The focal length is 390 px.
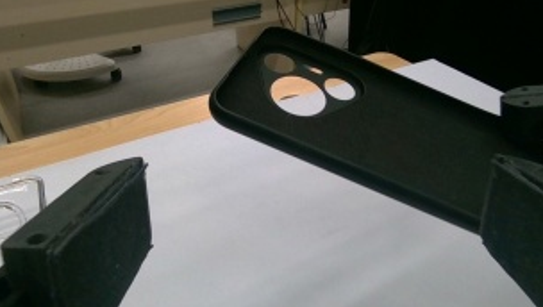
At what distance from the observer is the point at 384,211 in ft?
1.154

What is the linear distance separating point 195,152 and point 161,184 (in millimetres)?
58

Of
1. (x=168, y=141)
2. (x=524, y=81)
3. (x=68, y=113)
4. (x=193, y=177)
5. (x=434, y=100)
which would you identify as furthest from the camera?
(x=68, y=113)

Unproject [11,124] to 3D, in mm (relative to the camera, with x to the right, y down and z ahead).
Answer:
(-914, -104, 1364)

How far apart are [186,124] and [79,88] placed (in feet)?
5.089

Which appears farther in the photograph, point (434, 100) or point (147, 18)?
point (147, 18)

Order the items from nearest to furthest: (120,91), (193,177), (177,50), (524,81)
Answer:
(193,177), (524,81), (120,91), (177,50)

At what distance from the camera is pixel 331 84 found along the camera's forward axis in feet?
1.813

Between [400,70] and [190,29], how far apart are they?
1.090m

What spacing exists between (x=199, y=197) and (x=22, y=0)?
3.878 ft

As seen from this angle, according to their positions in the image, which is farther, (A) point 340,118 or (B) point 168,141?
(B) point 168,141

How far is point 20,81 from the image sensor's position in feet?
6.061

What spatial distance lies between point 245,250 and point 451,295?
159mm

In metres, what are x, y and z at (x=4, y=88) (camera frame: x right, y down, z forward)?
(-0.999, -0.244, 1.451)

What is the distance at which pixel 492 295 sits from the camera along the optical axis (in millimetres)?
284

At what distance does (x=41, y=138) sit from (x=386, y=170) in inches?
17.68

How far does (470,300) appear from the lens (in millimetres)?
280

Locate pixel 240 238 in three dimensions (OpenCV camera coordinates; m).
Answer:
(-0.026, 0.071, 0.327)

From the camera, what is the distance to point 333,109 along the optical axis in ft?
0.623

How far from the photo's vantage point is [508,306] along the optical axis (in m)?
0.277

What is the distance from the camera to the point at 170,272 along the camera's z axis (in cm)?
29.9

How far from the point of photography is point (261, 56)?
206 millimetres

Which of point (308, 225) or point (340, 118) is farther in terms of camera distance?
point (308, 225)
